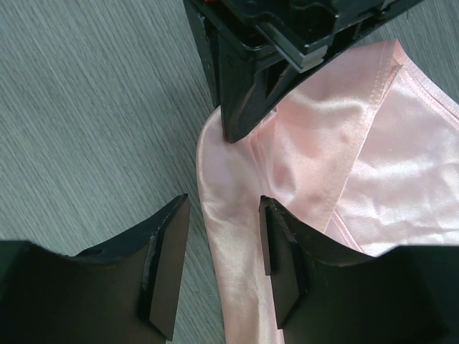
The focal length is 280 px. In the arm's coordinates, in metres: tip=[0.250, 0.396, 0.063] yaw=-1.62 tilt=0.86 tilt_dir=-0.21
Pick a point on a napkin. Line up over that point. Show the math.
Napkin: pixel (287, 173)
Spot straight below the gripper: (216, 197)
Gap right in the picture ≈ 0.050 m
Gap up in the picture ≈ 0.015 m
Picture right, in the arm's axes = (cos(yaw), sin(yaw)) = (cos(-1.62), sin(-1.62)) = (-0.049, -0.999)
Picture up, in the arm's axes = (-sin(yaw), cos(yaw)) = (0.999, -0.049)
Move = gap right × picture right + gap up × picture up = 0.050 × (-0.049, -0.999) + 0.015 × (0.999, -0.049) = (0.013, -0.051) m
Goal = tip + move = (0.250, 0.396) + (0.013, -0.051) = (0.263, 0.345) m
Distance to move = √(0.013² + (-0.051)²) = 0.053 m
Lined up before moving (within 0.02 m)? 0.053 ≥ 0.02, so no
